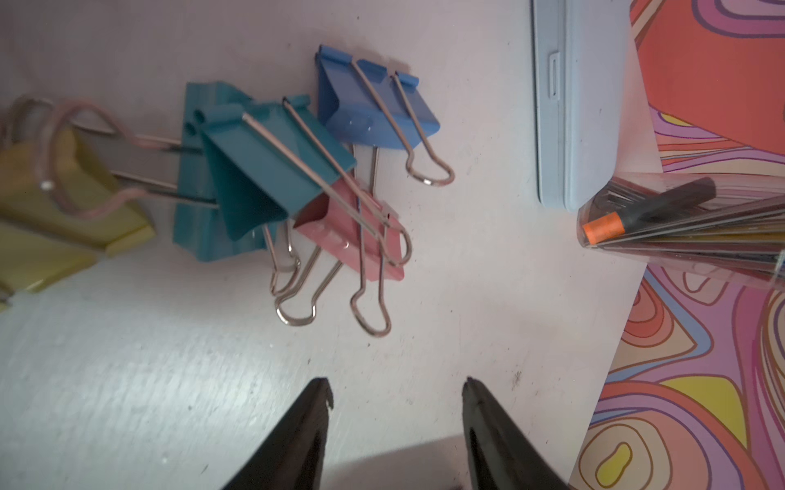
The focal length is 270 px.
1. In a Cartesian frame with y pointing up over the image, would subtracting the y of the teal binder clip at (200,233) from the y of the dark blue binder clip at (374,111) give a negative or positive number?
[1] positive [2] negative
[1] positive
2. If a robot asked for the item further right, in the camera's view, chose wrongly, which did it take, the dark blue binder clip at (374,111) or the teal binder clip at (200,233)?
[1] the dark blue binder clip [2] the teal binder clip
[2] the teal binder clip
3. In a left-right flipped copy of this picture, which side would the teal binder clip at (200,233) be on relative to the dark blue binder clip at (374,111), left or right?
[1] right [2] left
[1] right
